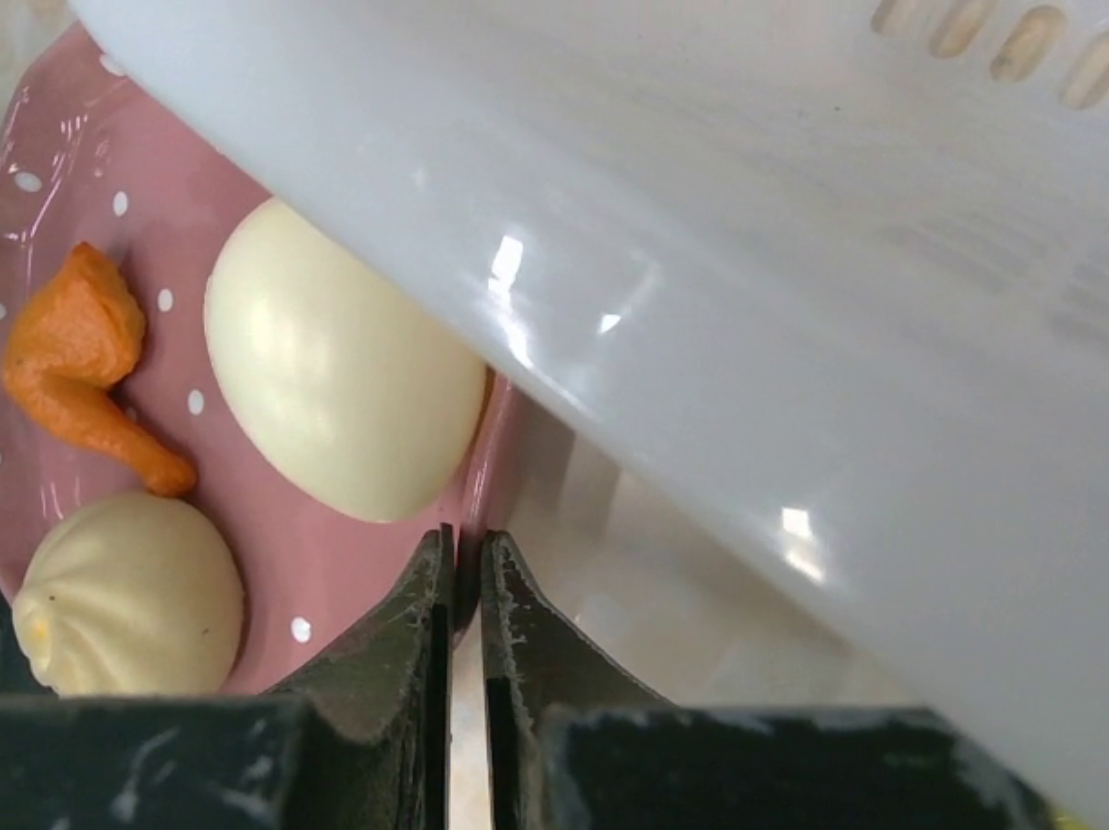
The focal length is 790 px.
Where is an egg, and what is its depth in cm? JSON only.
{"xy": [348, 375], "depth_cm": 13.0}
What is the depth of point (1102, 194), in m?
0.106
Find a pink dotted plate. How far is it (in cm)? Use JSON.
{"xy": [107, 179], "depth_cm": 21.4}
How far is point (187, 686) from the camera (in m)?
0.185
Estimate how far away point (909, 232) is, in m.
0.118
